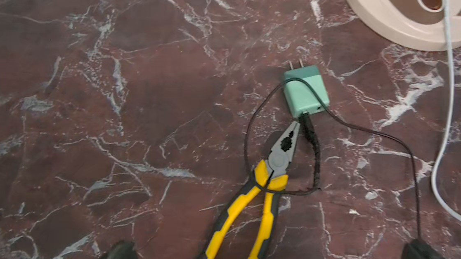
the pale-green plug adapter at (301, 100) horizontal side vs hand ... right
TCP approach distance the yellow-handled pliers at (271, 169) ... 0.15 meters
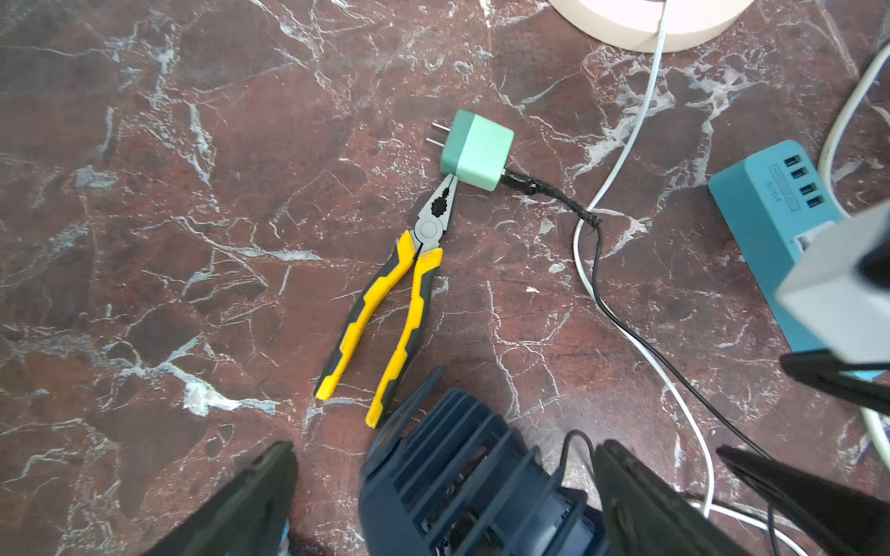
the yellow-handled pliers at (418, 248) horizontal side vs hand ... left
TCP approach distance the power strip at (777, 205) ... 0.16 meters
